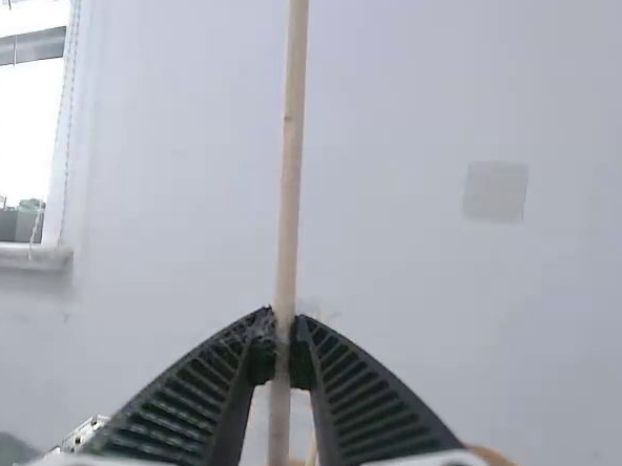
### How far do you reckon point [133, 333] is from point [551, 36] in mm?
571 mm

### Compute the depth of point [109, 383] in camera coordinates. (in mm)
616 mm

### how far away is point [204, 72] from the camera in this shot
(in mm)
580 mm

### Okay, point [133, 333] versus point [488, 130]: which one's closer to the camera?
point [488, 130]

### Distance of point [513, 406] from the lens in mm?
455 mm

